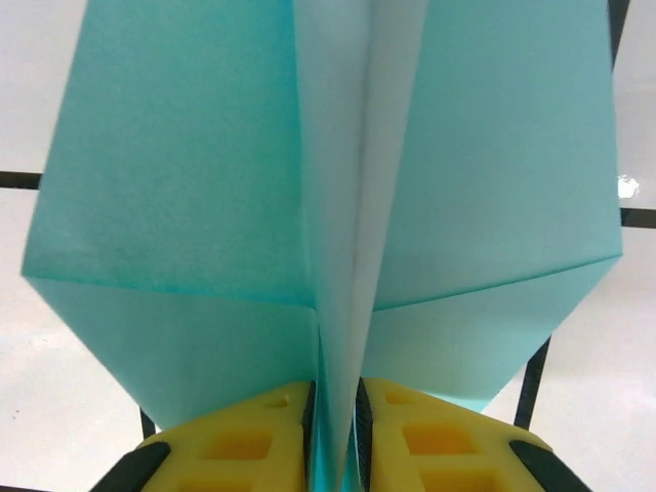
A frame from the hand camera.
[request] depth from camera for the paper plane at <205, 185>
Tell me briefly.
[reply] 9.0 cm.
[request] From where this photo was taken, how far away is the spot at <418, 119>? Tell me briefly.
[reply] The spot at <418, 119> sits about 8.3 cm away.
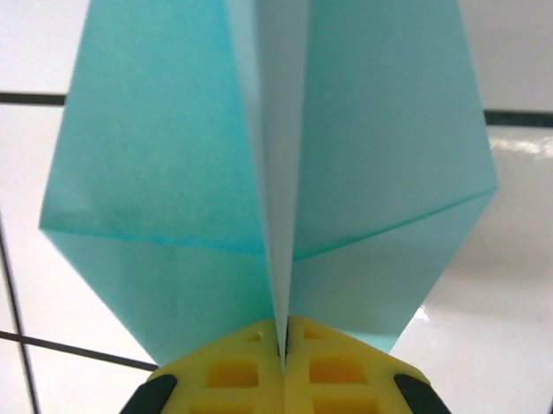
[request] depth from camera for the plane at <162, 170>
Tell me briefly.
[reply] 10.7 cm.
[request] From where this photo was taken, how far away is the spot at <291, 184>? Tell me briefly.
[reply] The spot at <291, 184> sits about 9.8 cm away.
